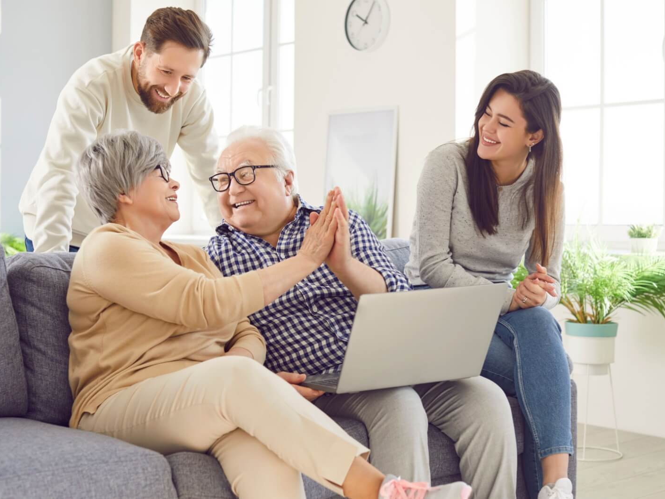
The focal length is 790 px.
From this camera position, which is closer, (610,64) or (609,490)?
(609,490)

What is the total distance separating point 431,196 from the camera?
2374mm

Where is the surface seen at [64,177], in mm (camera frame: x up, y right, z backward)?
(222, -825, -2425)

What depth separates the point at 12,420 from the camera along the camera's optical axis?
1.75 m

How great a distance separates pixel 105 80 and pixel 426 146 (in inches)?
78.7

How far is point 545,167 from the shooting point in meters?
2.43

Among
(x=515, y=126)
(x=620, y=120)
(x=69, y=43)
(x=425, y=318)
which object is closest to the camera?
(x=425, y=318)

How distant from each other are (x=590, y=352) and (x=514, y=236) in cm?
111

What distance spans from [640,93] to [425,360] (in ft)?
8.35

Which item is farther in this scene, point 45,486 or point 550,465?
point 550,465

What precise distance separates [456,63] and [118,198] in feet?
8.40

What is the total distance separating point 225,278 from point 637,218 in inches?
107

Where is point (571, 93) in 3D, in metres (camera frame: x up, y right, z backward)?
(0.81, 1.24, -4.08)

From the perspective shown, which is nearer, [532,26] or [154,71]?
[154,71]

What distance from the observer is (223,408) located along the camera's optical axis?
1.55 meters

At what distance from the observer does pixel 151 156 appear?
1.88 metres

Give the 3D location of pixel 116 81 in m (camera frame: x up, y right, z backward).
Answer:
(0.56, -0.72, -2.63)

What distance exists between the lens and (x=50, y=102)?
5578 mm

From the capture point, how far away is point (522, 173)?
2.46m

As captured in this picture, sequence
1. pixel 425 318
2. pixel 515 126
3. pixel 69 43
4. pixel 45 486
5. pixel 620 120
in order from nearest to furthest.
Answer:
pixel 45 486 → pixel 425 318 → pixel 515 126 → pixel 620 120 → pixel 69 43

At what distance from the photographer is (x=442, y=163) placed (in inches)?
94.7

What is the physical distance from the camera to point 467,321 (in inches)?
73.6

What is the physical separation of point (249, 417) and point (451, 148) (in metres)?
1.25
